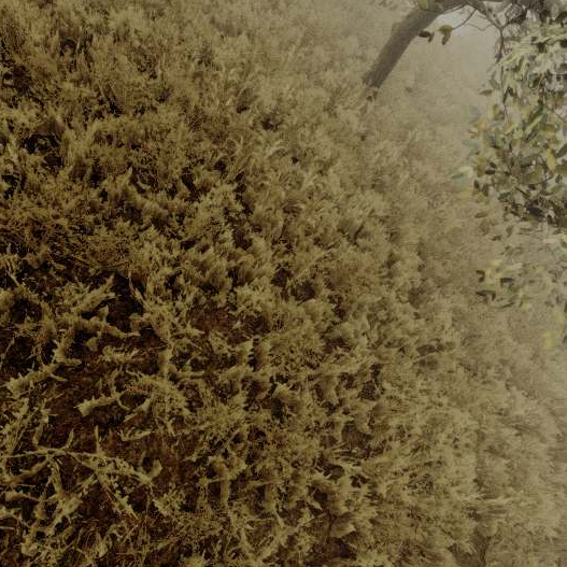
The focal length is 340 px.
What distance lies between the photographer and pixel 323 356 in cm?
404

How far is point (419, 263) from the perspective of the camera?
5.31 meters

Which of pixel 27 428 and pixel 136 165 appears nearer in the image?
pixel 27 428

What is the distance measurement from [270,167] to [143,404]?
327 cm

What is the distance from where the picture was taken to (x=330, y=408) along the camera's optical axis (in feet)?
12.4

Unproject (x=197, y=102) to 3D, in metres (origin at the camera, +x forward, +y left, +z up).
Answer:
(4.16, 1.04, 2.20)

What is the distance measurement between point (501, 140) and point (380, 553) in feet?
14.5

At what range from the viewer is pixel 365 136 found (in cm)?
694

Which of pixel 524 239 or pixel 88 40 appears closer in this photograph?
pixel 88 40

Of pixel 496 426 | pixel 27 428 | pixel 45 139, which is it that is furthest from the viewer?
pixel 496 426

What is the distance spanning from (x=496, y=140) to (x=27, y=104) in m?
5.05

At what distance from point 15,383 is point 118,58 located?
3.58 meters

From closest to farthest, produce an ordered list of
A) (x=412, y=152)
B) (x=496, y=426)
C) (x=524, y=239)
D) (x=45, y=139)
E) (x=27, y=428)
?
(x=27, y=428) → (x=45, y=139) → (x=496, y=426) → (x=412, y=152) → (x=524, y=239)

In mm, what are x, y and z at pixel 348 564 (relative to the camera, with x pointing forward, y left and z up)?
(2924, -548, -2352)

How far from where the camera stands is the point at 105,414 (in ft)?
9.27

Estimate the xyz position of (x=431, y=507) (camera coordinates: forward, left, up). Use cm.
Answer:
(341, -147, -220)

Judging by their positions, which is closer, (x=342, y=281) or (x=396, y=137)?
(x=342, y=281)

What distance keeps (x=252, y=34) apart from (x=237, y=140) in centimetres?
329

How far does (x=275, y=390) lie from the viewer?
10.9ft

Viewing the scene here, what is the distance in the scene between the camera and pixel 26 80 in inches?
145

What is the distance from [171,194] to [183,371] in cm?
211

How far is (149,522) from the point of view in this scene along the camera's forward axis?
2648mm

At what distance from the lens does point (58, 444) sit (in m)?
2.61
